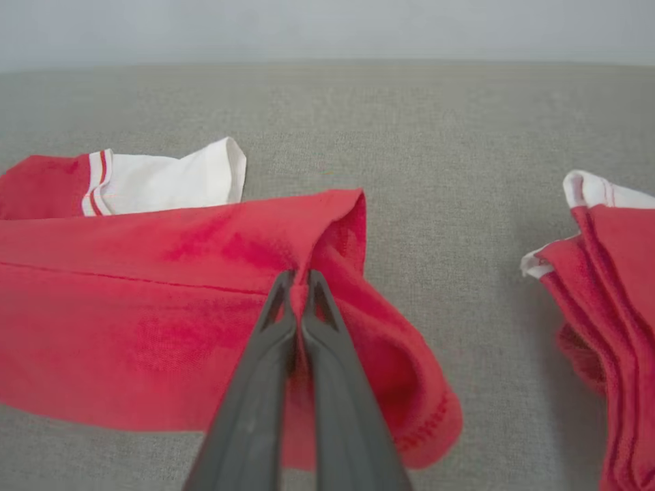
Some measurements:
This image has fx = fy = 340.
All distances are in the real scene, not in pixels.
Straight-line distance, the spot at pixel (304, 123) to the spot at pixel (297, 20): 25 cm.
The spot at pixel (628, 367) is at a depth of 12 cm.
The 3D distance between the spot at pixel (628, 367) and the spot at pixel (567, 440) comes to 7 cm.
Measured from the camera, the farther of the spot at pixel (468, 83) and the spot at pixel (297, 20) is the spot at pixel (297, 20).
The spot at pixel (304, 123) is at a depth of 27 cm.
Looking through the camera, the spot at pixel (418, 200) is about 23 cm away.
